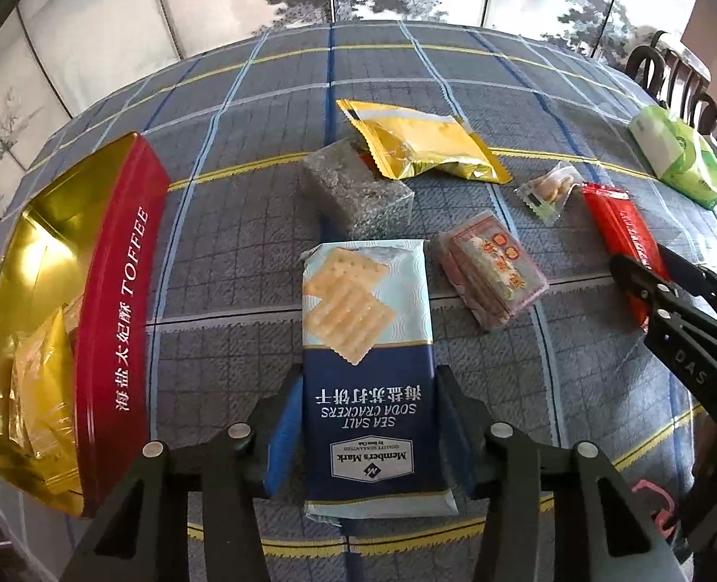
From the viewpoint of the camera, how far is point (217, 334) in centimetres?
14.1

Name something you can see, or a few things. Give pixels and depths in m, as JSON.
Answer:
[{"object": "red rectangular TOFFEE tin", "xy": [120, 314], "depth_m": 0.123}]

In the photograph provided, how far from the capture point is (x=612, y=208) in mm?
146

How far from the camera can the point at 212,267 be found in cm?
15.7

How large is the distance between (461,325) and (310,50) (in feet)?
1.164

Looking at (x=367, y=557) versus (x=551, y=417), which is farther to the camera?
(x=551, y=417)

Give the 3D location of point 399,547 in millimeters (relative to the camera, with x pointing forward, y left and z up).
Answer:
(95, -16, -108)

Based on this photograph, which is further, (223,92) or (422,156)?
(223,92)

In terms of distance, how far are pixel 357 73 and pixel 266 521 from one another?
34.6 centimetres

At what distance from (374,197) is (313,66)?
0.769ft

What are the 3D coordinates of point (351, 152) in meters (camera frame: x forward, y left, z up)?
(0.153, 0.005, 0.074)

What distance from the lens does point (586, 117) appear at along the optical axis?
0.727ft

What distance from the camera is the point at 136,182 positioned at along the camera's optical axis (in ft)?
0.481

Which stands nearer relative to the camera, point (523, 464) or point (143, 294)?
point (523, 464)

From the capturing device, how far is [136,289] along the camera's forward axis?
0.464 ft

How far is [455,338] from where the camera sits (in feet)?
0.445

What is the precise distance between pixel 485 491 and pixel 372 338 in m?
0.070

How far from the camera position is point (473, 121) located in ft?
0.670
